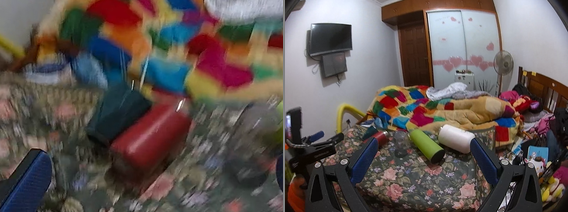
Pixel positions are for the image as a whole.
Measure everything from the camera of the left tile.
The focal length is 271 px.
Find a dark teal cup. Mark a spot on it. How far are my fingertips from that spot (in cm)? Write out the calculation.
Where the fingertips would meet: at (163, 145), depth ~ 13.1 cm
Dark teal cup: at (117, 111), depth ~ 35.1 cm
Ahead = object depth - fingertip depth = 35.1 - 13.1 = 22.0 cm
Right of the fingertips ~ -6.1 cm
Down from the fingertips ~ 1.3 cm
Straight-line distance = sqrt(ahead**2 + right**2 + down**2) = sqrt(22.0**2 + (-6.1)**2 + 1.3**2) = 22.9 cm
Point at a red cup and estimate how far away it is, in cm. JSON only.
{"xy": [150, 137], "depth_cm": 32.6}
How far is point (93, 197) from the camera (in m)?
0.303
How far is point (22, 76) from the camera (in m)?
0.669
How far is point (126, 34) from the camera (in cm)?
73.2
